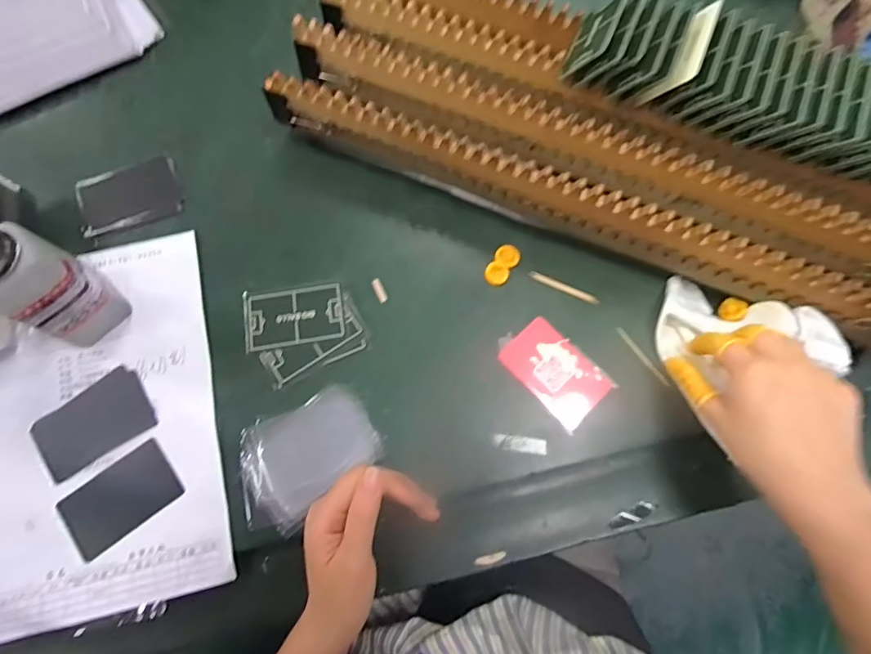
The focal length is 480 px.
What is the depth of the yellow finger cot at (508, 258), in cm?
43.6
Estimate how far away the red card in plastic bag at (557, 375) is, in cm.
41.1
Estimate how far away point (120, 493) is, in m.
0.371
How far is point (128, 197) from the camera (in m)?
0.448
